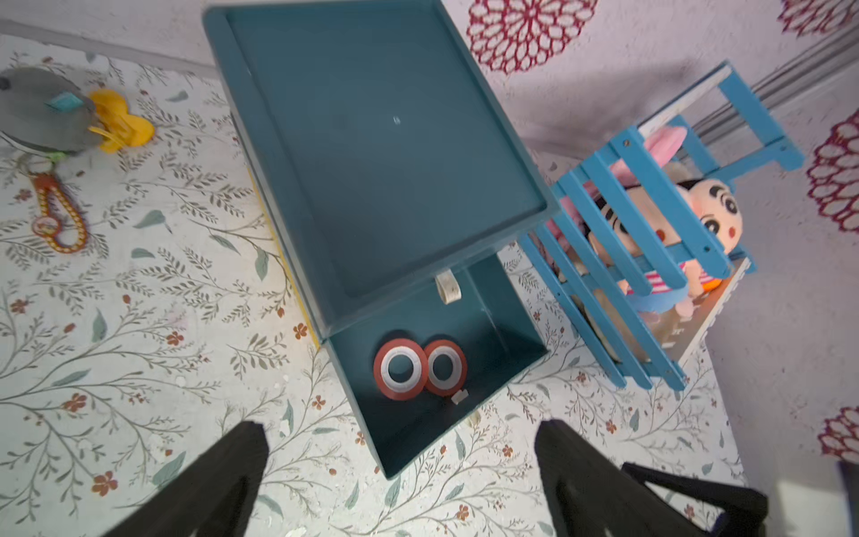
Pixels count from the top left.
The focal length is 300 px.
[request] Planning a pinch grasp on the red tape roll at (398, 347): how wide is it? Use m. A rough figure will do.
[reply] 0.06 m
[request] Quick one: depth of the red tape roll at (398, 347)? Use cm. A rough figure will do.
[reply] 34 cm
